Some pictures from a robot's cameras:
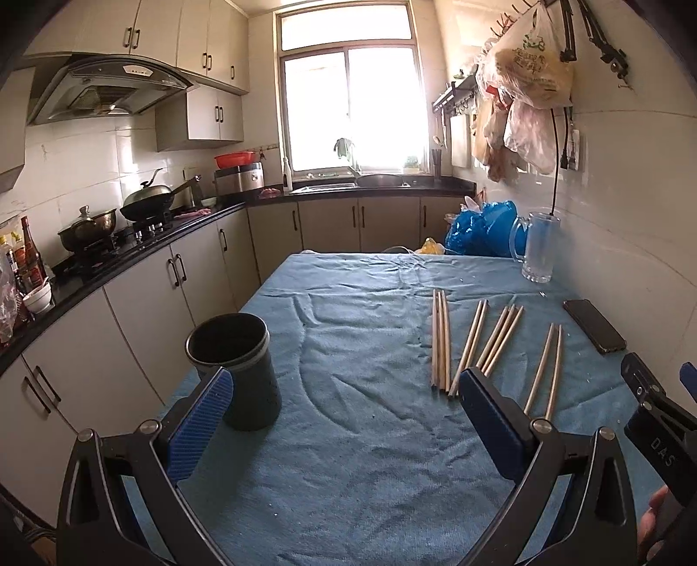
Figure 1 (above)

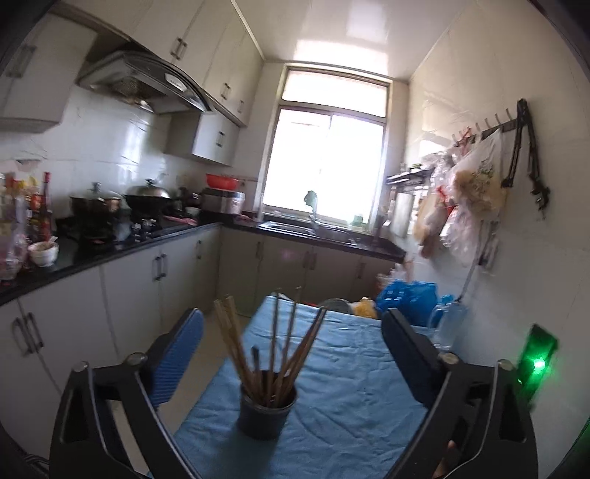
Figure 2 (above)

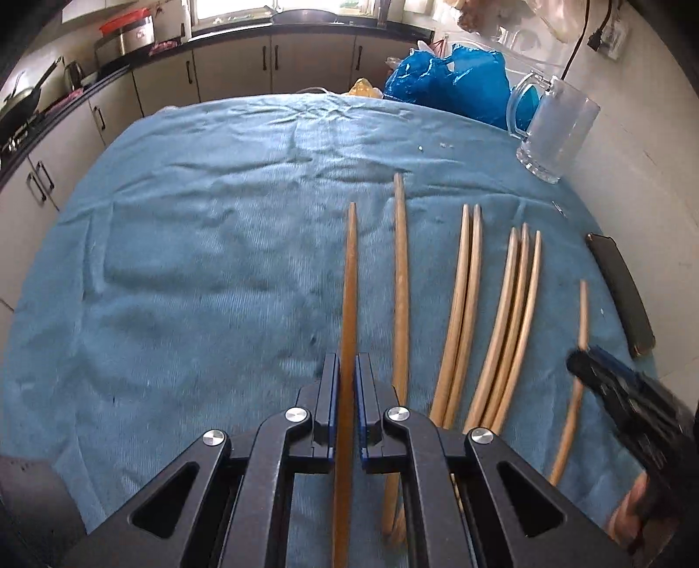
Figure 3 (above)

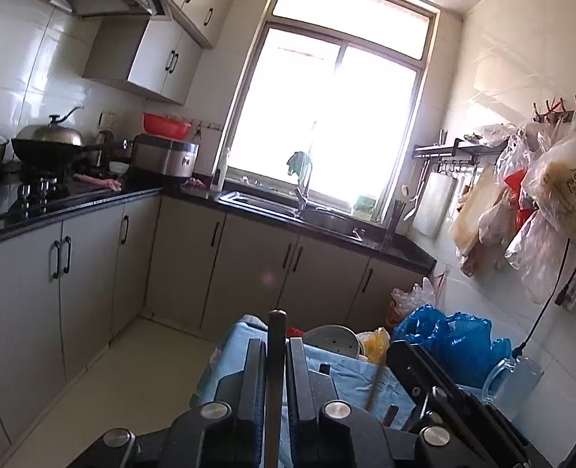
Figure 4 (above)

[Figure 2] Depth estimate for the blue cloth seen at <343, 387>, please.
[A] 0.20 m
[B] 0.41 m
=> [B]
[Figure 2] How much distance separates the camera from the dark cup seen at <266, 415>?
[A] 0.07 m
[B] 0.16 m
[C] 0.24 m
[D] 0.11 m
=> [C]
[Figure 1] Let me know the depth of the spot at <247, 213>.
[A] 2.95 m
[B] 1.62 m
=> [B]
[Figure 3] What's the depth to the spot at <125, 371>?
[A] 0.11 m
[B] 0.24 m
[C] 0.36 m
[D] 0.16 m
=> [A]
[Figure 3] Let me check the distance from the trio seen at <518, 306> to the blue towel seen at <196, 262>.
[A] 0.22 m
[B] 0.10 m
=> [A]
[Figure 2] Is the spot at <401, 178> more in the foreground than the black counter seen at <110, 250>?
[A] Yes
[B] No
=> [B]
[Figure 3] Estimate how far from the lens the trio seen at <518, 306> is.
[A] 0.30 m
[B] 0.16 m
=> [B]
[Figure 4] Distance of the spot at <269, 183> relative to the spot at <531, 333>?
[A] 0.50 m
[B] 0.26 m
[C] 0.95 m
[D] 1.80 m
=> [D]
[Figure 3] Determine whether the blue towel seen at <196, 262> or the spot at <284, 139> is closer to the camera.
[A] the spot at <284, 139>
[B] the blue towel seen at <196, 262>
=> [B]
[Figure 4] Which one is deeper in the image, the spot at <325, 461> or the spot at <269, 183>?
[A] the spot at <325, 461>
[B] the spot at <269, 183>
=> [B]
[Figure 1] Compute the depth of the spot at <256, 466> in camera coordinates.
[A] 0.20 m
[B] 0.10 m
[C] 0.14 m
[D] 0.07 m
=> [A]
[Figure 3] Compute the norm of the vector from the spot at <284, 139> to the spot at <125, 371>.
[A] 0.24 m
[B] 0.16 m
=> [A]
